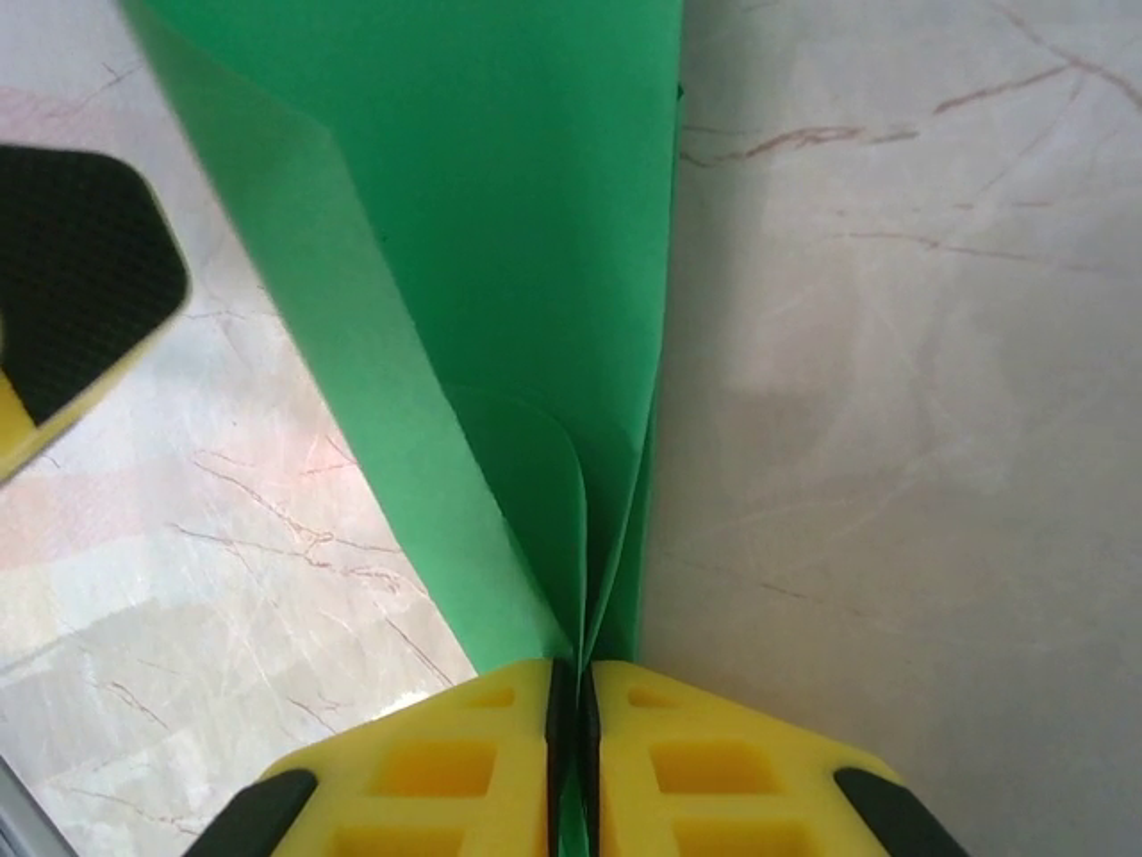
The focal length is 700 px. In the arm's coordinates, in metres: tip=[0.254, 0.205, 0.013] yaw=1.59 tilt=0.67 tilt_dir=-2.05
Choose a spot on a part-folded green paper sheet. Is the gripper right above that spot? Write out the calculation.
Part-folded green paper sheet: pixel (441, 174)
Where the gripper would land: (595, 678)
Error right in the image ≈ -0.023 m
Error up in the image ≈ 0.068 m
Image right, in the arm's axes = (cos(yaw), sin(yaw)) = (cos(1.59), sin(1.59)) = (-0.019, 1.000)
Image up, in the arm's axes = (-sin(yaw), cos(yaw)) = (-1.000, -0.019)
Move = error right × image right + error up × image up = -0.023 × (-0.019, 1.000) + 0.068 × (-1.000, -0.019) = (-0.068, -0.024) m
New position = tip + move = (0.254, 0.205) + (-0.068, -0.024) = (0.186, 0.181) m
Distance to move = √((-0.068)² + (-0.024)²) = 0.072 m
Lined up (within 0.02 m)? 0.072 ≥ 0.02, so no
